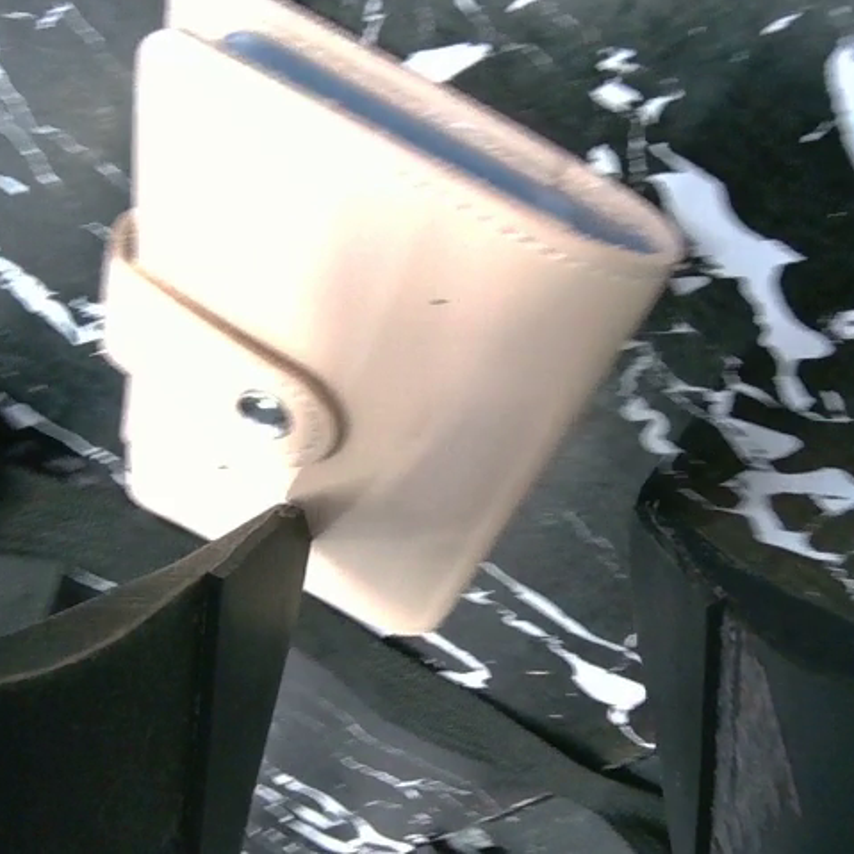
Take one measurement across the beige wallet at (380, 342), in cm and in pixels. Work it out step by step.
Real size ≈ 7.5 cm
Opposite edges: (133, 209), (560, 439)
Apparent size = sqrt((560 - 133)^2 + (439 - 209)^2) = 485 px
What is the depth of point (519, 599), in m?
0.176
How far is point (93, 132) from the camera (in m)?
0.128
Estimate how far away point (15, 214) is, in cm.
14.3
